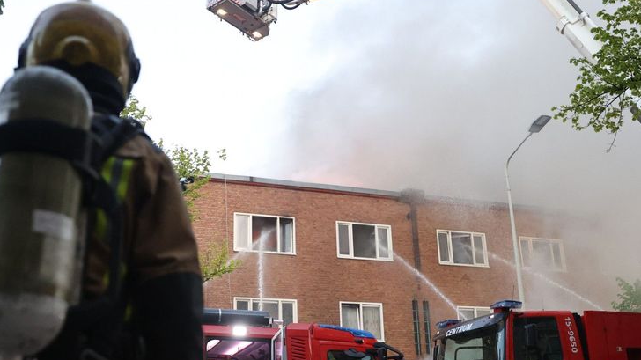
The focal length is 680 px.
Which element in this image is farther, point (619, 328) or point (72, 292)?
point (619, 328)

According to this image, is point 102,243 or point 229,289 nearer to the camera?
point 102,243

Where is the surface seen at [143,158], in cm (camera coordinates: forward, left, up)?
(170, 45, 5)

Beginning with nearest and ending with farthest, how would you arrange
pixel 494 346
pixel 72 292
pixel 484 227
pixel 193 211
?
pixel 72 292 → pixel 494 346 → pixel 193 211 → pixel 484 227

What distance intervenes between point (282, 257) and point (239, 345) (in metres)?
10.2

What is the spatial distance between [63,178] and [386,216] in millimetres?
21565

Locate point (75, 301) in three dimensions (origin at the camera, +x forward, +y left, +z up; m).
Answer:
(1.44, 0.53, -0.26)

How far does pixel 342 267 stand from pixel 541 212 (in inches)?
343

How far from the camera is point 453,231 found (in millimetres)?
23670

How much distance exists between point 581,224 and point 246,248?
13.5 m

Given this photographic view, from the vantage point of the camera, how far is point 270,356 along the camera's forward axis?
10.2 m

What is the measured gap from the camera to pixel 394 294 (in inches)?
854

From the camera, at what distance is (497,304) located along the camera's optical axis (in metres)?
10.2

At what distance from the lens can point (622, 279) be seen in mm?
26931

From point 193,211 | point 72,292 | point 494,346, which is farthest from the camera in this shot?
point 193,211

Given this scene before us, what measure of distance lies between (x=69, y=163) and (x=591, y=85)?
11.1m

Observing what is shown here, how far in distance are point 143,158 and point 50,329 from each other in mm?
503

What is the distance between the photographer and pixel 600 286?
26.4 metres

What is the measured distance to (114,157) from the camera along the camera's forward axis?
1.66m

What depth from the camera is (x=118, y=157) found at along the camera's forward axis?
5.45 feet

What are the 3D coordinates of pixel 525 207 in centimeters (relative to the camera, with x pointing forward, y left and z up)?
(2541, -756, -102)

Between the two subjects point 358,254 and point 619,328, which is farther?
point 358,254

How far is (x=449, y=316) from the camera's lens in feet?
71.9
